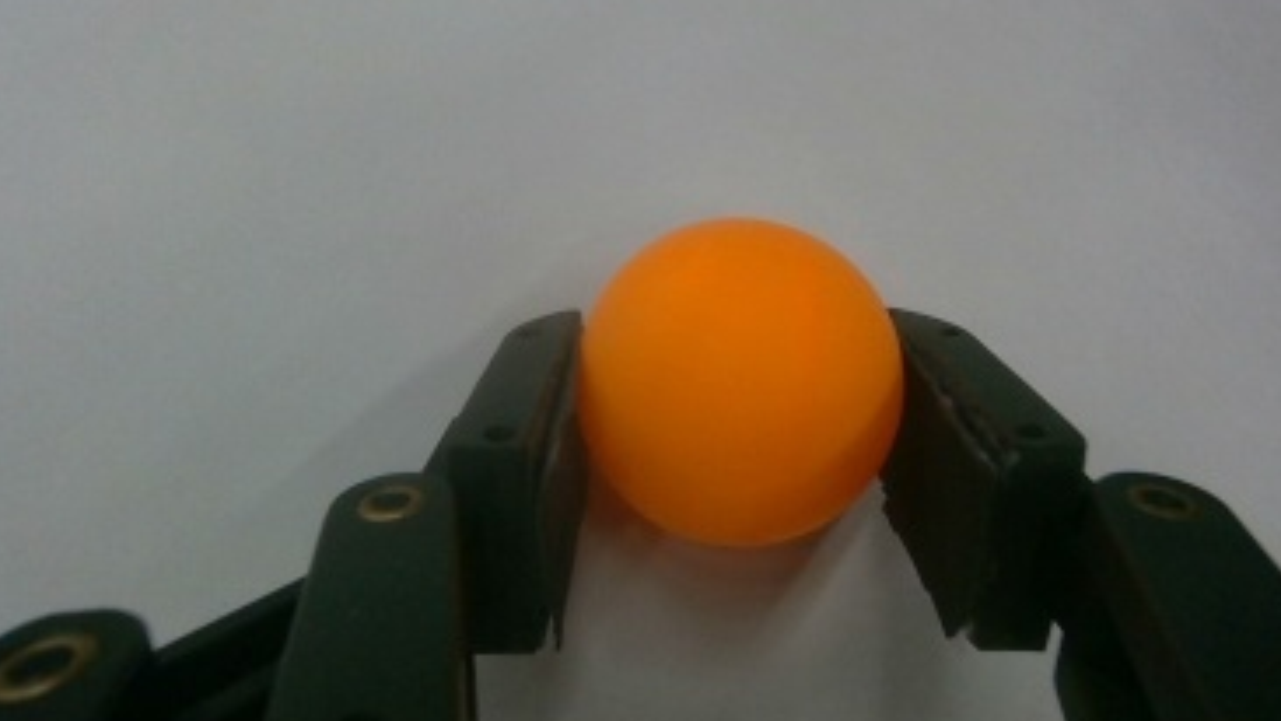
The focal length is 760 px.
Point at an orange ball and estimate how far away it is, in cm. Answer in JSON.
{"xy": [743, 372], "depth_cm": 6.8}
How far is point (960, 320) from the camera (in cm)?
13.0
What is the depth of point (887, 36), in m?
0.165
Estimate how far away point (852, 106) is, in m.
0.152
